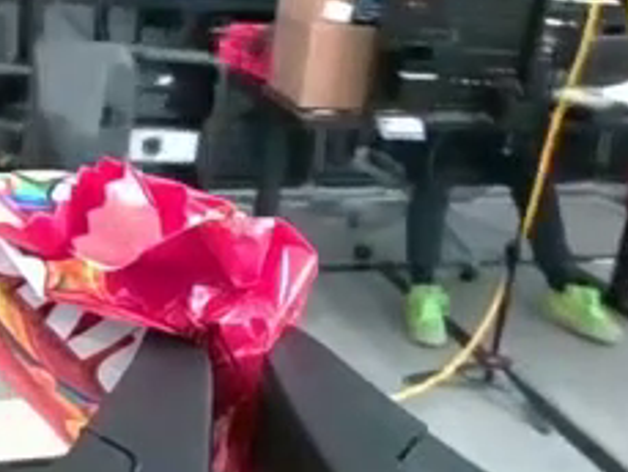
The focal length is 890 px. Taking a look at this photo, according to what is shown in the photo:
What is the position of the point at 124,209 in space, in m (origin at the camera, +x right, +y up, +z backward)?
(-0.024, 0.003, -0.109)

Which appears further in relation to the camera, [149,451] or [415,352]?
[415,352]

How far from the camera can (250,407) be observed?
0.09m

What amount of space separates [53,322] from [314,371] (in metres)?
0.04

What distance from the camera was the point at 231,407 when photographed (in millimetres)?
90

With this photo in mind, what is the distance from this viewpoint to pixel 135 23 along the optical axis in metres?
3.49

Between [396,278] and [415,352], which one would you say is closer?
[415,352]

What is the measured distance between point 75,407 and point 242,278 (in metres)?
0.03

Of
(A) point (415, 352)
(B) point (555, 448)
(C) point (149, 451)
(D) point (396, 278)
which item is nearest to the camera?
(C) point (149, 451)

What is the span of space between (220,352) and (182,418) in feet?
0.06

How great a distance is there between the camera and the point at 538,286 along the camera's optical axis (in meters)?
3.41

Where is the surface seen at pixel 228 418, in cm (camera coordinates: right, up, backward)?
(-0.9, -1.8, -9.0)

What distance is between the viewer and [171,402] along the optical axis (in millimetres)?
81

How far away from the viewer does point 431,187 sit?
2.93 metres

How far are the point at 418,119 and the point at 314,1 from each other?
0.40 metres

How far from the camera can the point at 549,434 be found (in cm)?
249.8

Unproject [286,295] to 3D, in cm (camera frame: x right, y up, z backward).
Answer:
(-0.4, -0.7, -10.4)

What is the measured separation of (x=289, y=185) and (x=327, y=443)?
12.281 feet

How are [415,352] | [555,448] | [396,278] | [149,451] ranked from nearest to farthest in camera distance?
[149,451]
[555,448]
[415,352]
[396,278]

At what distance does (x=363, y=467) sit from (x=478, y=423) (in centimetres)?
251.3

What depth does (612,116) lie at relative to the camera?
2639 millimetres

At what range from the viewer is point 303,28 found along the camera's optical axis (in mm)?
2320
